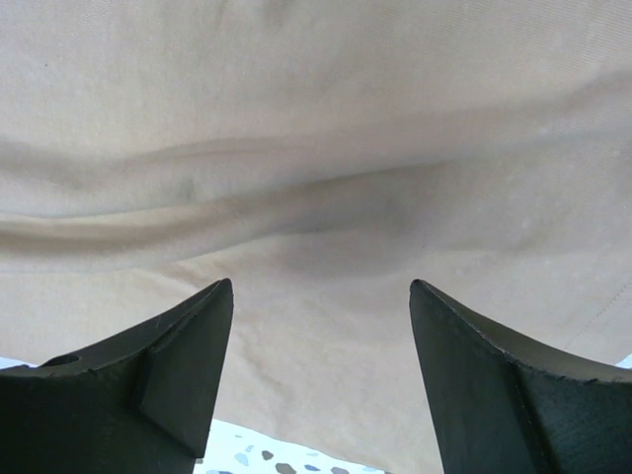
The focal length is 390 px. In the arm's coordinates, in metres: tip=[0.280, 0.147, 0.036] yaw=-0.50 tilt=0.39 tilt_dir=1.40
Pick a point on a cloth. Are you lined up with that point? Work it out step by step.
Cloth: pixel (323, 153)
Where the gripper would land: (329, 251)
Gap right in the image ≈ -0.002 m
Gap up in the image ≈ 0.046 m
Image right, in the arm's axes = (cos(yaw), sin(yaw)) = (cos(-0.50), sin(-0.50)) = (0.878, -0.479)
Image up, in the arm's axes = (-sin(yaw), cos(yaw)) = (0.479, 0.878)
Move = gap right × image right + gap up × image up = -0.002 × (0.878, -0.479) + 0.046 × (0.479, 0.878) = (0.020, 0.041) m
New position = tip + move = (0.280, 0.147) + (0.020, 0.041) = (0.300, 0.188) m
Distance to move = √(0.020² + 0.041²) = 0.046 m
Lined up (within 0.02 m)? 0.046 ≥ 0.02, so no
